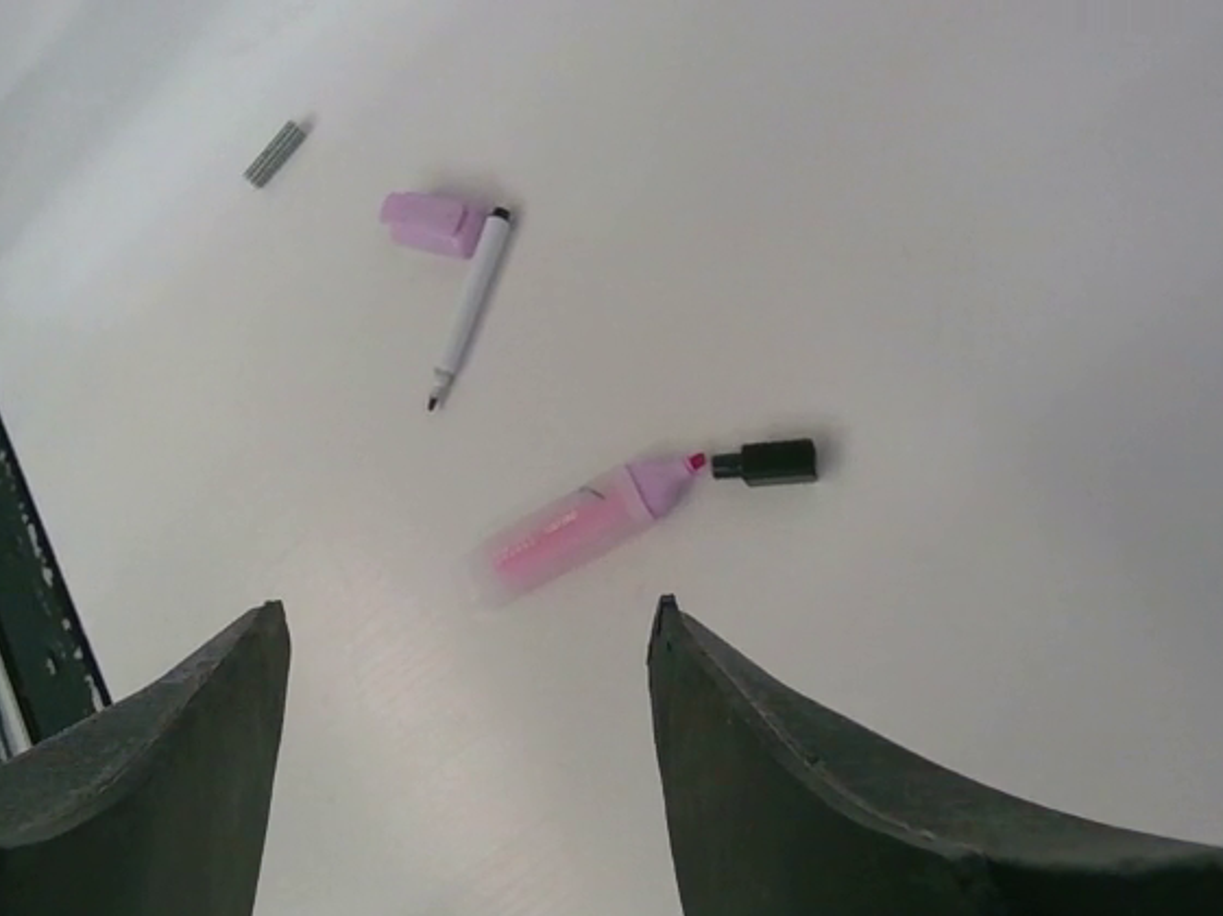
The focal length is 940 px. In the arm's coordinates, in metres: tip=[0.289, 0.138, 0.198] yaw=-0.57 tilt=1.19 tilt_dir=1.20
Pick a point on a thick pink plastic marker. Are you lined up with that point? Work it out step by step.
Thick pink plastic marker: pixel (628, 500)
Where the gripper would land, going straight down: (720, 698)
Offset right in the picture ≈ -0.025 m
Offset up in the picture ≈ 0.069 m
Picture right, in the arm's axes = (cos(yaw), sin(yaw)) = (cos(-0.57), sin(-0.57)) = (0.842, -0.540)
Picture up, in the arm's axes = (-sin(yaw), cos(yaw)) = (0.540, 0.842)
Move = offset right * picture right + offset up * picture up = -0.025 * (0.842, -0.540) + 0.069 * (0.540, 0.842) = (0.016, 0.072) m
Goal = tip + move = (0.289, 0.138) + (0.016, 0.072) = (0.305, 0.210) m
Length of the move = sqrt(0.016^2 + 0.072^2) = 0.074 m
Lined up (within 0.02 m)? 0.074 >= 0.02, so no
